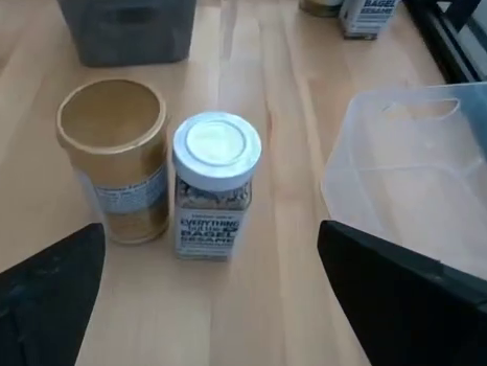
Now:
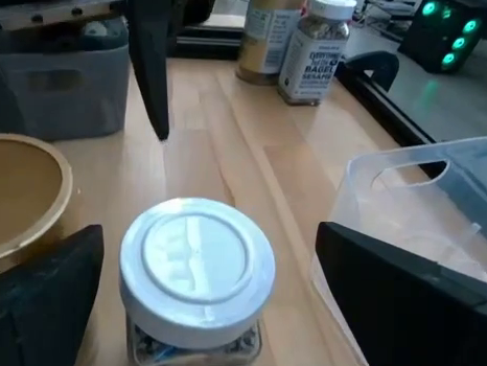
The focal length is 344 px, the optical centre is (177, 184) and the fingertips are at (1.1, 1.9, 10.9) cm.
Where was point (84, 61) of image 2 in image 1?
out of view
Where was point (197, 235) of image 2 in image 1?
[219, 133]
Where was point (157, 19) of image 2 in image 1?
out of view
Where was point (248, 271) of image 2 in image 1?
[243, 153]
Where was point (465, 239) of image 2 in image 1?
[469, 173]
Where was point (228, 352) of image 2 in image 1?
[229, 200]
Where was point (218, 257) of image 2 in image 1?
[228, 144]
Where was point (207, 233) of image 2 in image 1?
[225, 132]
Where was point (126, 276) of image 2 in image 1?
[175, 150]
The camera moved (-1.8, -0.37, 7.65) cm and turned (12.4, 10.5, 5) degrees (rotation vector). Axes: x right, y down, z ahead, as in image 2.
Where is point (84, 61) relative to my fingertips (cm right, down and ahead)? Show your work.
Same point in image 1: out of view, so can't triangulate
Estimated depth ~ 25.3 cm
Right of the camera ~ -6.9 cm
Down from the camera ~ -9.2 cm
Offset = (right, down, depth) - fingertips = (-6.9, -9.2, 25.3) - (1.1, 1.9, 10.9) = (-8.0, -11.1, 14.4) cm
Is that point where the fingertips would close? no
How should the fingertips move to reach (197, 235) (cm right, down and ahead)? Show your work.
Same point in image 1: (219, 133)
Lens distortion: small
With the camera's turn undone = (219, 133) rotated by (-12.4, -10.5, -5) degrees = (154, 207)
Parallax in x = 154 - 197 = -43 px
Pixels from centre = 154 - 177 = -23 px
Depth = (focal length * move right - pixels from centre * move ahead) / parallax = (344 * (-1.8) - (-23) * 7.65) / (-43) = (-619.2 - (-175.95)) / (-43) = -443.25 / (-43) = 10.3 cm
Right of the camera = (x - centre x) * depth / focal length = (197 - 177) * 10.3 / 344 = 0.6 cm
Down from the camera = (y - centre y) * depth / focal length = (235 - 184) * 10.3 / 344 = 1.5 cm
Offset = (right, down, depth) - fingertips = (0.6, 1.5, 10.3) - (1.1, 1.9, 10.9) = (-0.5, -0.4, -0.6) cm
Is that point where the fingertips would close? yes
